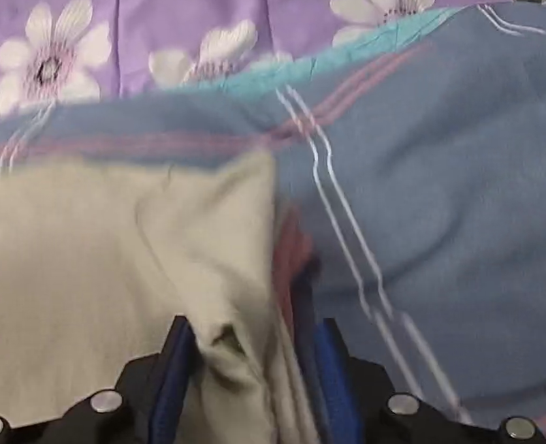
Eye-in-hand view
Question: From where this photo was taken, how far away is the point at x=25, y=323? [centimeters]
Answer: approx. 11.9 centimeters

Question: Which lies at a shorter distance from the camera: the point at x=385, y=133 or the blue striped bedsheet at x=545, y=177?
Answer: the blue striped bedsheet at x=545, y=177

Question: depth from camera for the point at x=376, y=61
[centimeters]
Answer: approx. 35.1 centimeters

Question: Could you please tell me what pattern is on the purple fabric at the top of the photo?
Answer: White flowers

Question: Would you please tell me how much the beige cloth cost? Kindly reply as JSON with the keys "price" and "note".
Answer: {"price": null, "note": "The price of the beige cloth can't be told from the photo."}

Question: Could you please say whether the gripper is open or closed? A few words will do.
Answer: It is open

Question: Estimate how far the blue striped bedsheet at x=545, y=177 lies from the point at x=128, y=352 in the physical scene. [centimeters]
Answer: approx. 27.1 centimeters

